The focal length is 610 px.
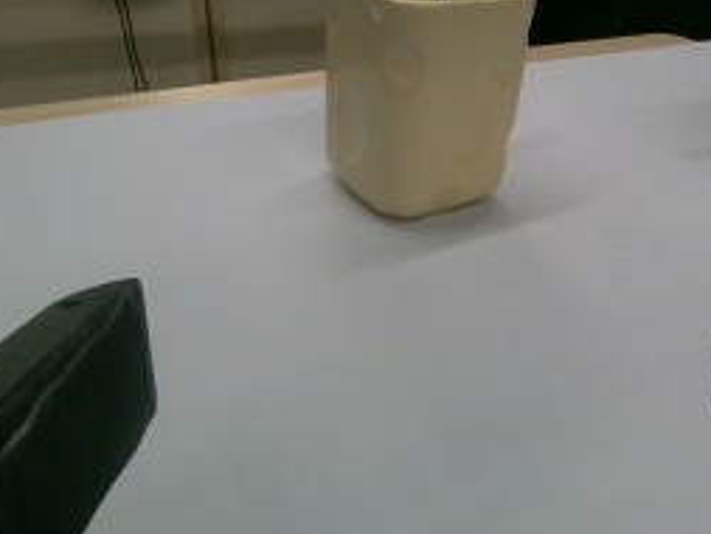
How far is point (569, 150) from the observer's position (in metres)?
0.399

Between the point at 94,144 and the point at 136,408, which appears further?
the point at 94,144

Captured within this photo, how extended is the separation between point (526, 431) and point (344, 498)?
0.222ft

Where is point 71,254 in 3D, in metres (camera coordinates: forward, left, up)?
(0.287, 0.132, 0.006)

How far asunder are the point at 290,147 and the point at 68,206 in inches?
5.30

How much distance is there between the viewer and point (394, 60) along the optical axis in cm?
26.4

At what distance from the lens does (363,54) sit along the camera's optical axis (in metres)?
0.278

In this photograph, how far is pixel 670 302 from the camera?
0.880ft

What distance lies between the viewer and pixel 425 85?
269 mm

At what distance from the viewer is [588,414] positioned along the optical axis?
21.5 cm

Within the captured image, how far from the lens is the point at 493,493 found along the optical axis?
0.618 ft

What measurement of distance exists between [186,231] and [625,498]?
22.3cm

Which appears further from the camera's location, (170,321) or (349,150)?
(349,150)

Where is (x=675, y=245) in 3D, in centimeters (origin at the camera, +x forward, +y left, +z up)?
(30.7, -16.5, 1.1)

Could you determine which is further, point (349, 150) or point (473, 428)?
point (349, 150)

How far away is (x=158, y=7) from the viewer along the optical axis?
1.376 m

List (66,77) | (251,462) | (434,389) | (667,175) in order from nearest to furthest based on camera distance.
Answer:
(251,462), (434,389), (667,175), (66,77)

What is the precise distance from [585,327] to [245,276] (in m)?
0.149

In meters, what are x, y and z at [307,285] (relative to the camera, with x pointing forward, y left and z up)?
(0.271, 0.021, -0.008)

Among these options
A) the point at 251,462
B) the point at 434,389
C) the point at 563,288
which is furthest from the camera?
the point at 563,288

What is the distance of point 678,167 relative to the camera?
1.258 feet

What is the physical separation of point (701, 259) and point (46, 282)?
0.308m

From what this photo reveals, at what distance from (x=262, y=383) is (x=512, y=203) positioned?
7.20 inches
